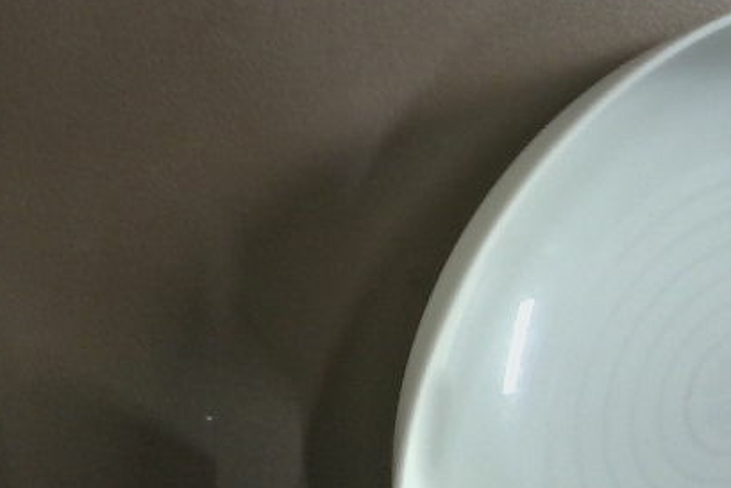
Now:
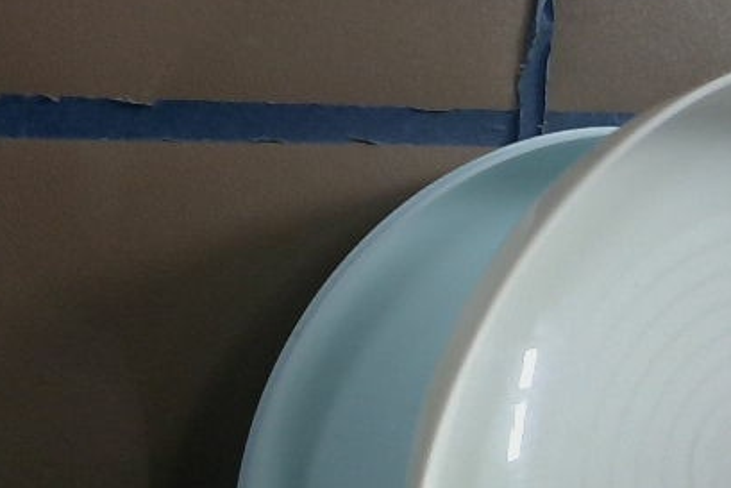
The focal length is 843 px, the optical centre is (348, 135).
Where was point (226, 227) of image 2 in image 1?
out of view
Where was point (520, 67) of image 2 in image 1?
out of view
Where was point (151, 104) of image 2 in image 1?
out of view
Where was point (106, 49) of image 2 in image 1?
out of view
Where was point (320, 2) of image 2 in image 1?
out of view
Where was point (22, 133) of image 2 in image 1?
out of view
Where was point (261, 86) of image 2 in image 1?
out of view
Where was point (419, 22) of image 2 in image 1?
out of view
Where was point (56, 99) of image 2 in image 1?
out of view
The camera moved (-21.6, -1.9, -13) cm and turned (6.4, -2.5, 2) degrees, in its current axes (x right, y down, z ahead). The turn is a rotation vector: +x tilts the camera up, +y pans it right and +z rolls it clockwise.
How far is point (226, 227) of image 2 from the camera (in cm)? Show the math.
Same point in image 1: out of view, so can't triangulate
Depth by eye ≈ 20.2 cm
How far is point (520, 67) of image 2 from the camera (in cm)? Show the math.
Same point in image 1: out of view, so can't triangulate
Depth by eye ≈ 22.3 cm
